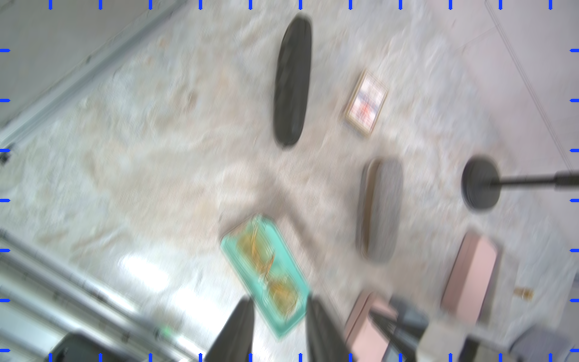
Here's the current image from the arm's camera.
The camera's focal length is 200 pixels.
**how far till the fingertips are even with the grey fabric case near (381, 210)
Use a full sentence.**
Ignoring sideways offset, the grey fabric case near (381, 210) is ahead of the fingertips along the gripper's pointing direction by 20.1cm.

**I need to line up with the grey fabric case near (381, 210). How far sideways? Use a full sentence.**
Centering the tool tip on the grey fabric case near (381, 210) calls for a sideways translation of 15.4cm right.

